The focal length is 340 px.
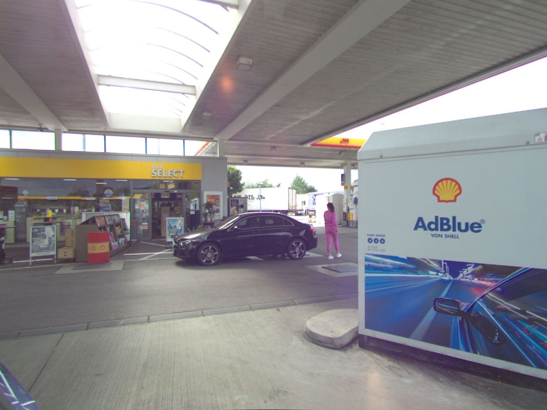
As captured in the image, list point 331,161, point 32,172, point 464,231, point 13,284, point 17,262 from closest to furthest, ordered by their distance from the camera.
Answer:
point 464,231 → point 13,284 → point 17,262 → point 32,172 → point 331,161

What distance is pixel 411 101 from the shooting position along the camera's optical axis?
3.27 meters

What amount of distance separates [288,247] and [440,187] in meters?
7.47

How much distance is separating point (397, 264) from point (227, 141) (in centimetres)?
1138

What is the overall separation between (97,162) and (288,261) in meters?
10.3

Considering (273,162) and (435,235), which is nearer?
(435,235)

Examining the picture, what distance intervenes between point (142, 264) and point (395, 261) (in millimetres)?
7405

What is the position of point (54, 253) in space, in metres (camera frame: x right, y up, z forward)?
(-6.49, -1.38, 10.06)

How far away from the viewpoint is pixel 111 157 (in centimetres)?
1542

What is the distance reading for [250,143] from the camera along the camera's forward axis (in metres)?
18.3

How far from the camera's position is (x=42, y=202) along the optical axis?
879 inches

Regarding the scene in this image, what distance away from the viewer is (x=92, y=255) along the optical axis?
9736 millimetres

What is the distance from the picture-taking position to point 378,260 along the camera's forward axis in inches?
393

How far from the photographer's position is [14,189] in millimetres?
19264

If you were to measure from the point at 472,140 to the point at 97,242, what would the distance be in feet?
31.9

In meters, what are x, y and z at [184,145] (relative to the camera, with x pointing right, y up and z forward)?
(-4.47, 2.93, 17.16)

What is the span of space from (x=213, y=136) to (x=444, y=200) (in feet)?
48.8

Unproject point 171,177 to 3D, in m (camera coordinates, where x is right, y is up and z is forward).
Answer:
(-4.88, 1.30, 16.31)

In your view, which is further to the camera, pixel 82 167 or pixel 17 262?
pixel 82 167

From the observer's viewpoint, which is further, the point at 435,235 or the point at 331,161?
the point at 331,161

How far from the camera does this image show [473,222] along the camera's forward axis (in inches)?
120

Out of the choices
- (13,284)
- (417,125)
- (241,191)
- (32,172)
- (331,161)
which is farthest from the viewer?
(241,191)

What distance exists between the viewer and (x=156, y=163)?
1607 centimetres
